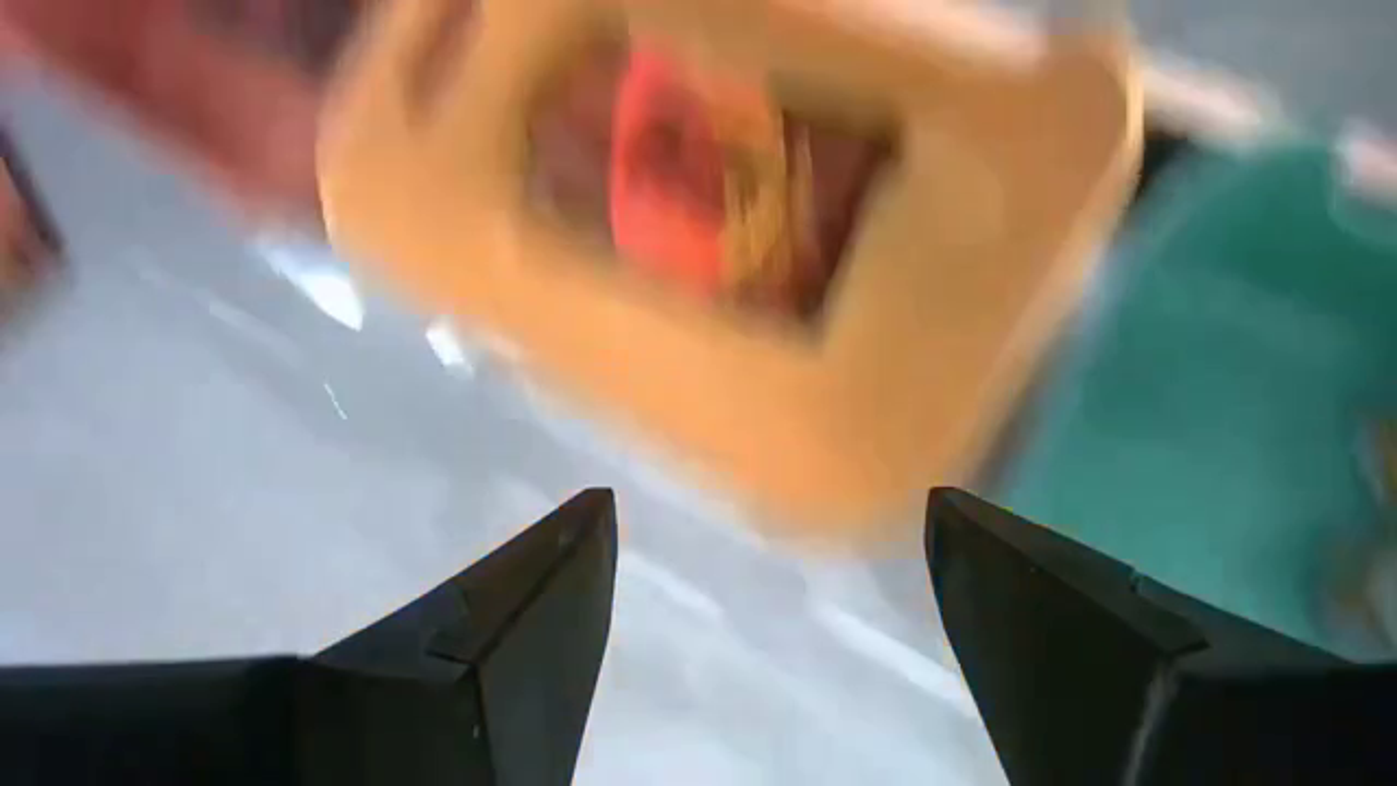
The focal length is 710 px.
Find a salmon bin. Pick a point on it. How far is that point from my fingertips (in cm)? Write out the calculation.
Where the fingertips would meet: pixel (777, 515), depth ≈ 10.9 cm
Salmon bin: pixel (758, 204), depth ≈ 25.5 cm
Forward = object depth - fingertip depth = 25.5 - 10.9 = 14.6 cm
Right of the fingertips ≈ 0.7 cm
Down from the fingertips ≈ -8.7 cm
Straight-line distance = √(forward² + right² + down²) = √(14.6² + 0.7² + (-8.7)²) = 17.0 cm
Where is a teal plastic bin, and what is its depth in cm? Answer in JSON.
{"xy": [1219, 389], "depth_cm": 22.4}
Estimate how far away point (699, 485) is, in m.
0.266
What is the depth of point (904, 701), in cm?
24.4
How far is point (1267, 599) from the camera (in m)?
0.215
